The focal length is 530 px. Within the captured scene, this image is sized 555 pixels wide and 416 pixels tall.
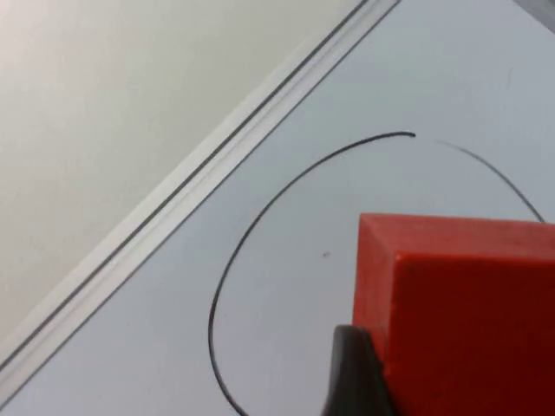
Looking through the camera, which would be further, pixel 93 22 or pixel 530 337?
pixel 93 22

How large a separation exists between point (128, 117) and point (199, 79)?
0.033 metres

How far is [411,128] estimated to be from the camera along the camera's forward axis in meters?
0.218

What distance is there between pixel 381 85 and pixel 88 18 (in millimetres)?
128

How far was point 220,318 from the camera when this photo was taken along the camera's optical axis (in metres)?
0.200

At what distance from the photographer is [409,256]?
8.5 centimetres

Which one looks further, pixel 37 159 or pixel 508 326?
pixel 37 159

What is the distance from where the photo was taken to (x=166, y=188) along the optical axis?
21.1 cm

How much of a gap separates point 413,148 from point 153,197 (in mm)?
106

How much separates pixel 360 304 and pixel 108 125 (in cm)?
14.5

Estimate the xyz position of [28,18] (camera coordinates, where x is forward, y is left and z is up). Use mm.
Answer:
(228, 106, 88)

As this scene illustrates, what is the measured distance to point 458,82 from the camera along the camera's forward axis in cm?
22.3

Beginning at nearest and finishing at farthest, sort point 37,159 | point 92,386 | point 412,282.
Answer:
point 412,282
point 92,386
point 37,159

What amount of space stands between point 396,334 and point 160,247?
0.445 ft

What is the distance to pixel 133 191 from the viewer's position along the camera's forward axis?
21.3cm

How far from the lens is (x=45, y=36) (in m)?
0.226

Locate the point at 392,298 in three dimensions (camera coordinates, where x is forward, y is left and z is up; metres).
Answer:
(0.086, -0.019, -0.012)

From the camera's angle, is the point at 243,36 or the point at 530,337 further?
the point at 243,36

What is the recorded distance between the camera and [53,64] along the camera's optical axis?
0.224 m

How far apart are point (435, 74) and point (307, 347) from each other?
0.125m

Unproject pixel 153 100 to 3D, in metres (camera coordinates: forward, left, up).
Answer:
(0.222, 0.052, 0.051)

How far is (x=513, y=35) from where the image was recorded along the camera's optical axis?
22.8 centimetres

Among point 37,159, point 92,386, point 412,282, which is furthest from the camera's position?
point 37,159
